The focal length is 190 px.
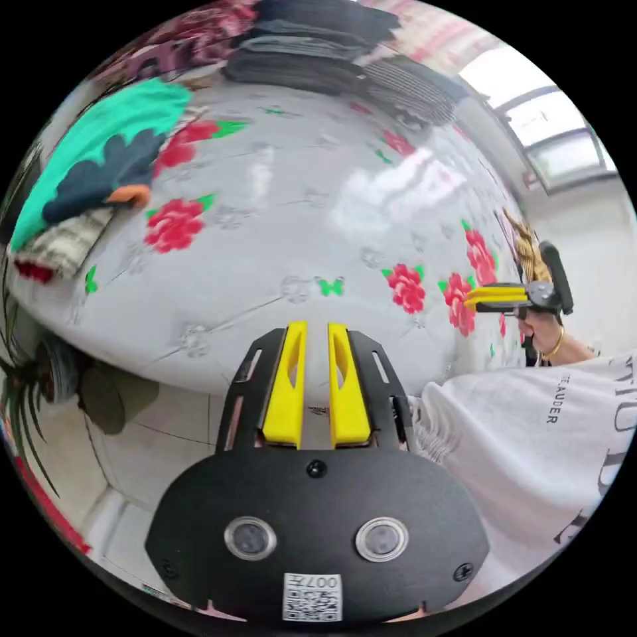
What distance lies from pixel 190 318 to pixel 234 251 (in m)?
0.08

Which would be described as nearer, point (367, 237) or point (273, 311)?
point (273, 311)

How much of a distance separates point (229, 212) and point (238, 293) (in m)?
0.10

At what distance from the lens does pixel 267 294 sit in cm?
18.8

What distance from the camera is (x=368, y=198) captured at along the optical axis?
0.814 ft

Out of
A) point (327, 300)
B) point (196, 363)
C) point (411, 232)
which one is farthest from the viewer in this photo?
point (411, 232)

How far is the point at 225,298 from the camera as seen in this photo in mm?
174

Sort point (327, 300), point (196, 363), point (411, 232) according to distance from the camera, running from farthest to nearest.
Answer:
point (411, 232), point (327, 300), point (196, 363)

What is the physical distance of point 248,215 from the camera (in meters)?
0.19

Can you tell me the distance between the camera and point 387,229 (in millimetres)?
253

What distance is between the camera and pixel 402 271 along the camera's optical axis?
0.25m

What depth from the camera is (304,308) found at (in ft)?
0.65

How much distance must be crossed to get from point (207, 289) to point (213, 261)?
32 millimetres

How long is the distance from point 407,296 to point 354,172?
8.63 inches

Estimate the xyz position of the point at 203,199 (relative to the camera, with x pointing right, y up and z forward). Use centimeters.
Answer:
(-14.5, 15.3, 17.3)

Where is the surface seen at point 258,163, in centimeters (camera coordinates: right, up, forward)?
(-8.8, 22.6, 19.8)

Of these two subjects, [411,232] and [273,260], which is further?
[411,232]

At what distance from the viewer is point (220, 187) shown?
181mm

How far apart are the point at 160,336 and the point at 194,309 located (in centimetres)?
4.8

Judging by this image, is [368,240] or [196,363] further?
[368,240]

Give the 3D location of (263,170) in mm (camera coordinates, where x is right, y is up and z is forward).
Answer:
(-79, 212, 199)

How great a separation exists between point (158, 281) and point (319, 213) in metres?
0.21

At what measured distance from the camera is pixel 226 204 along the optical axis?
0.599 ft
